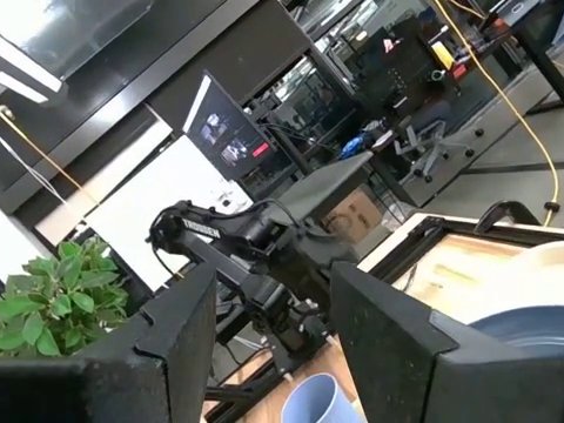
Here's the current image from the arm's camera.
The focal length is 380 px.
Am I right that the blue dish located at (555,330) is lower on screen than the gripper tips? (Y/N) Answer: Y
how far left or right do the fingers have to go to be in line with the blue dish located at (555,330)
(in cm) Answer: right: 31.6 cm
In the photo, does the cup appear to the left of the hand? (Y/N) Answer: N
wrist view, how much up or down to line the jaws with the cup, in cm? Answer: down: 32.4 cm
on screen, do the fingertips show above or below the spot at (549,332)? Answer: above
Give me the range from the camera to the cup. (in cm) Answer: 45.8 cm
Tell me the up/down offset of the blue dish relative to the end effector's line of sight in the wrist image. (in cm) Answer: down: 19.8 cm
